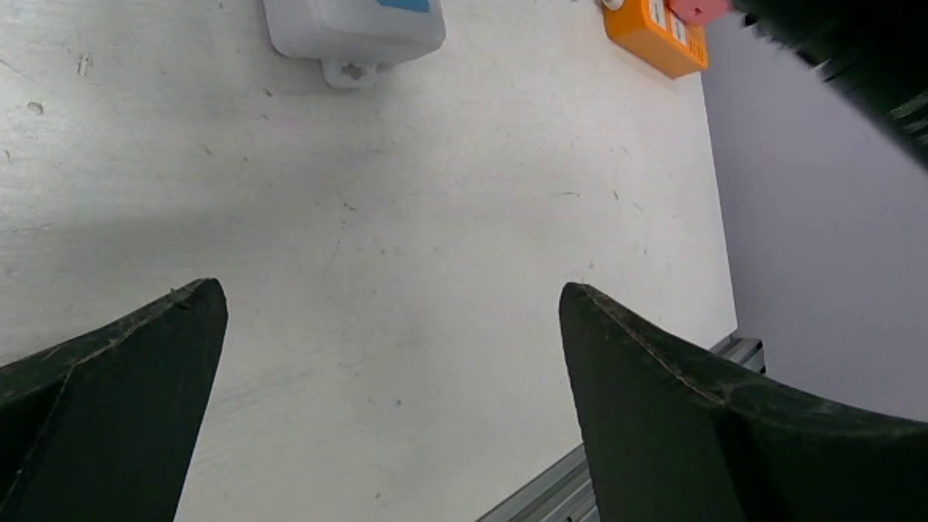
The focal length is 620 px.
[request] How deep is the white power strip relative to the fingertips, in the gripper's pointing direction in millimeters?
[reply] 128 millimetres
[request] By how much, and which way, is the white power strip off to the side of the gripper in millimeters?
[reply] 18 millimetres to the left
